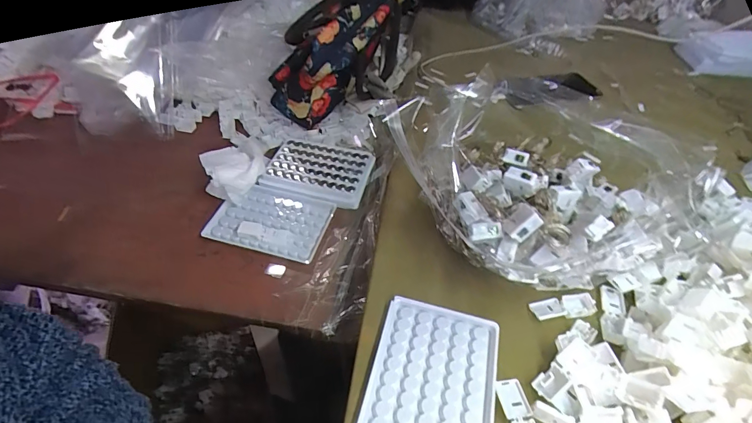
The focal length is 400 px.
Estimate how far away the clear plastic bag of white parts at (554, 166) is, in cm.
35.3
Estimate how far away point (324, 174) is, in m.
0.499
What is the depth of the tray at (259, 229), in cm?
46.1
